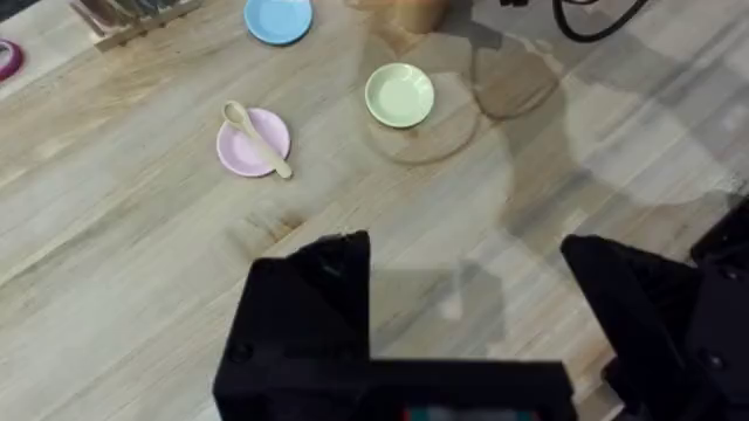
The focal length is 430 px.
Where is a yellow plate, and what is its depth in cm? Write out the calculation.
Pixel: (399, 95)
Edge pixels: (364, 95), (434, 95)
Apparent span = 434 − 364 = 70 px
True span ≈ 8.1 cm
Distance from the camera = focal length × true span ÷ apparent span = 430 × 8.1 ÷ 70 = 49.8 cm
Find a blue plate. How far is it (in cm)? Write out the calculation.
Pixel: (279, 19)
Edge pixels: (245, 22), (311, 22)
Apparent span = 311 − 245 = 66 px
True span ≈ 7.8 cm
Distance from the camera = focal length × true span ÷ apparent span = 430 × 7.8 ÷ 66 = 50.8 cm
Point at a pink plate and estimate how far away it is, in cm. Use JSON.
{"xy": [240, 154], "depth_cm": 47.1}
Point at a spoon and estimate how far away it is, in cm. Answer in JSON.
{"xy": [260, 138], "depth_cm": 47.2}
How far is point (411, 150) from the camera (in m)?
0.485
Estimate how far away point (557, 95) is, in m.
0.509
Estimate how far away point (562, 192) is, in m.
0.484
